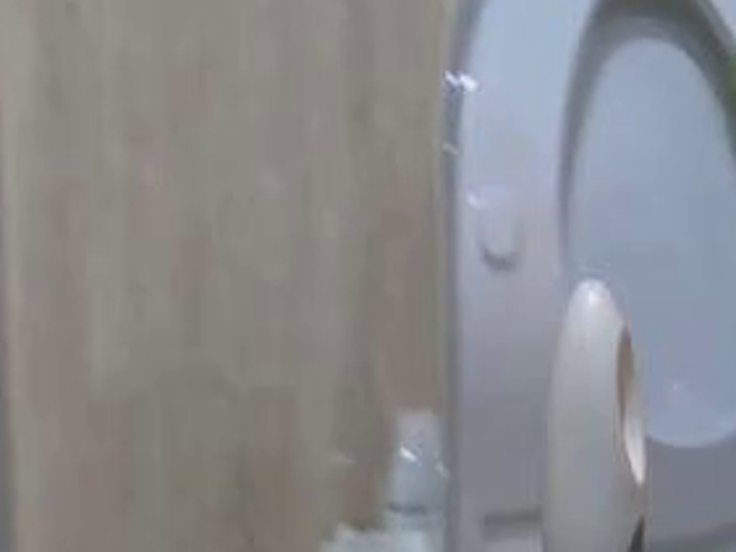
the point at (43, 451) further than 500 mm from cam
A. No B. Yes

B

Relative to the camera, is the point at (98, 66) nearer than the point at (679, 464)?
A. No B. Yes

A

Which of these is closer to the viewer: the point at (268, 286) or the point at (478, 30)?
A. the point at (478, 30) B. the point at (268, 286)

A

